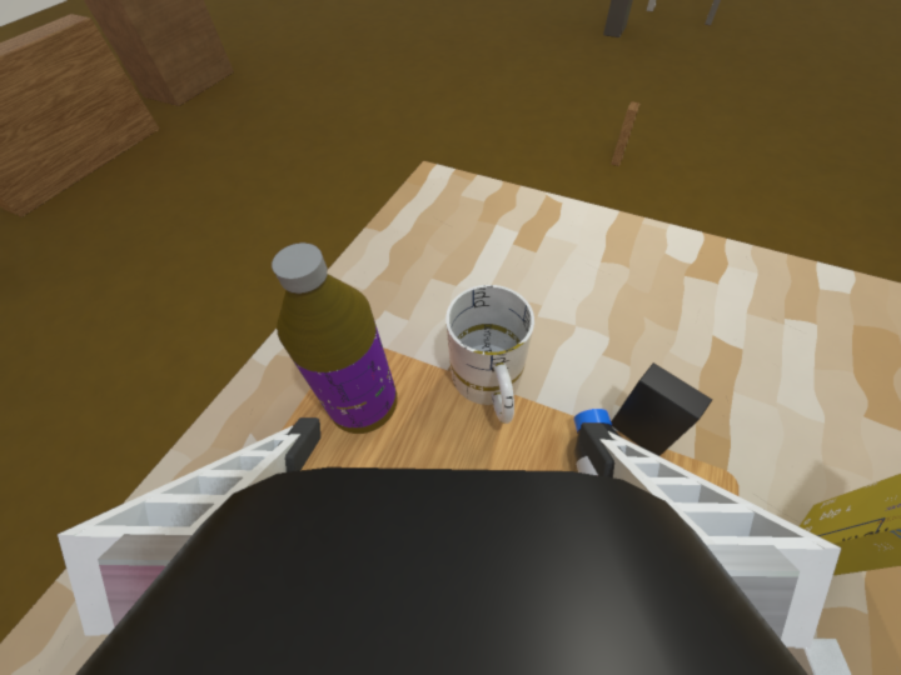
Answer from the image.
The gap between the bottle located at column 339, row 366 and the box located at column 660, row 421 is 20.1cm.
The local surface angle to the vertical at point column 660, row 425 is 0°.
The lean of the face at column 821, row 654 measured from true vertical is 90°.
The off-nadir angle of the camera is 35°.
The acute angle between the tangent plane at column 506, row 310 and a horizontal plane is 90°.
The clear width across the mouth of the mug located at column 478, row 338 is 6.9cm.
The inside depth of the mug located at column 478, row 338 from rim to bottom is 9.0cm.
